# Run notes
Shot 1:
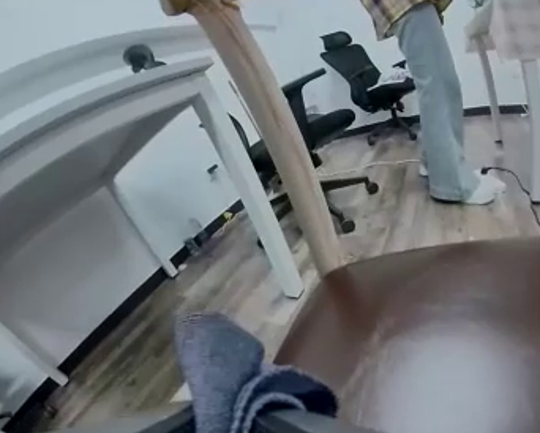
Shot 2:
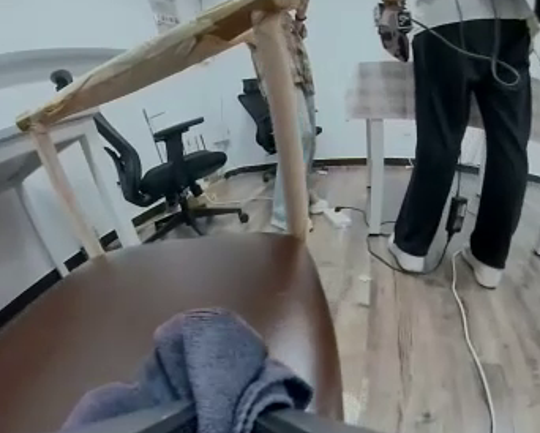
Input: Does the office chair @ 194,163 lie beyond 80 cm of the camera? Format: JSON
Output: {"value": true}
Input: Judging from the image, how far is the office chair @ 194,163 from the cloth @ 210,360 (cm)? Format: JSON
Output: {"value_cm": 116.8}
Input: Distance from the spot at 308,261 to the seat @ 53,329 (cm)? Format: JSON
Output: {"value_cm": 28.2}
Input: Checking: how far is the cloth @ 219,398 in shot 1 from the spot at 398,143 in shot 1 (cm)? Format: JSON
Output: {"value_cm": 229.8}
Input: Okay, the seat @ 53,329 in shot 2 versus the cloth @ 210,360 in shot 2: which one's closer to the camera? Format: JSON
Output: {"value": "cloth"}
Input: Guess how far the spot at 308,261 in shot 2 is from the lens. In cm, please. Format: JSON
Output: {"value_cm": 24.0}
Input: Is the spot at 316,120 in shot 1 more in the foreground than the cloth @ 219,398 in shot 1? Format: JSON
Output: {"value": false}
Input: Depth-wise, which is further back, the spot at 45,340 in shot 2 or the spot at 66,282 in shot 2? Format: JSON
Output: {"value": "spot at 66,282 in shot 2"}
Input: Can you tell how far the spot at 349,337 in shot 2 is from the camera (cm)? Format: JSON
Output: {"value_cm": 59.9}
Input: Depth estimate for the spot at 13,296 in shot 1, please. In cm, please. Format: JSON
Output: {"value_cm": 70.8}
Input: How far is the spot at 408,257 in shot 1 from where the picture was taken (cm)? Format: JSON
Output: {"value_cm": 18.6}
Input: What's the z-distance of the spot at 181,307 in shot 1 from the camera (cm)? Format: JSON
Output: {"value_cm": 101.7}
